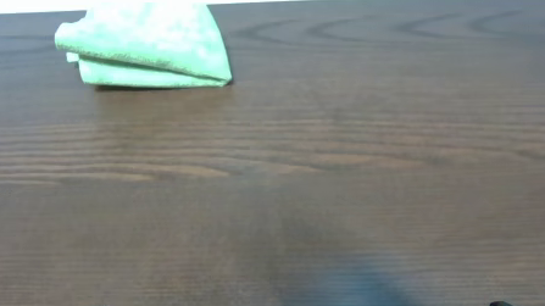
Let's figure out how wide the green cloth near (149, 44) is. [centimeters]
8.1
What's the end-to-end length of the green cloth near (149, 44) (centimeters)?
15.2
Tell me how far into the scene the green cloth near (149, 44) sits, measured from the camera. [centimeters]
37.9
